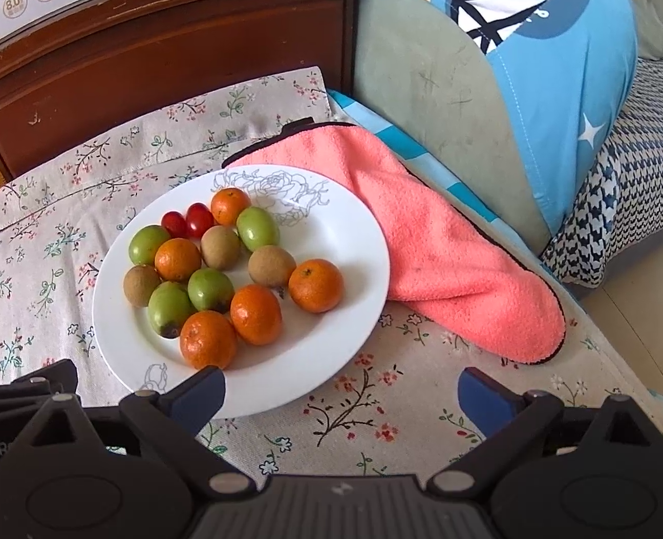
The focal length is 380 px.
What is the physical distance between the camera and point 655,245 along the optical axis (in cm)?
72.2

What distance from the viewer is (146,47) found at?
305 mm

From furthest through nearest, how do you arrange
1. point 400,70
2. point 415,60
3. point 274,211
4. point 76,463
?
1. point 400,70
2. point 415,60
3. point 274,211
4. point 76,463

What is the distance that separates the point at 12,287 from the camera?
9.75 inches

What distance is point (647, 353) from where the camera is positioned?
1.792 feet

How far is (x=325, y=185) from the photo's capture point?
28.4cm

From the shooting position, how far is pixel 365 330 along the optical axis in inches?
8.14

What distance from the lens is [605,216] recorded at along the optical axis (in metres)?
0.30

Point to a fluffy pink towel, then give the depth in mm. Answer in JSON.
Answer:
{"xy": [448, 254], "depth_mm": 242}

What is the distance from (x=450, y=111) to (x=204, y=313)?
10.93 inches

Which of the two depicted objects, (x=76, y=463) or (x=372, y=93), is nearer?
(x=76, y=463)

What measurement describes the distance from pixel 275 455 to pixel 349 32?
447mm

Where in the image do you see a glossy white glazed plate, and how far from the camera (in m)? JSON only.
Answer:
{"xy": [350, 296], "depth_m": 0.225}

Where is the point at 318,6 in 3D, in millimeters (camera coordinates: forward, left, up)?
(355, 16, 296)

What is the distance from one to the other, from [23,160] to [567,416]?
0.50 meters

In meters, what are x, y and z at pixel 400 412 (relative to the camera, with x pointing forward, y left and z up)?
(0.199, -0.038, -0.079)

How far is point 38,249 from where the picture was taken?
10.86 inches

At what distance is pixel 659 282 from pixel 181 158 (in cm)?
98.4

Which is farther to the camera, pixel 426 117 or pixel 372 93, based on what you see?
pixel 372 93
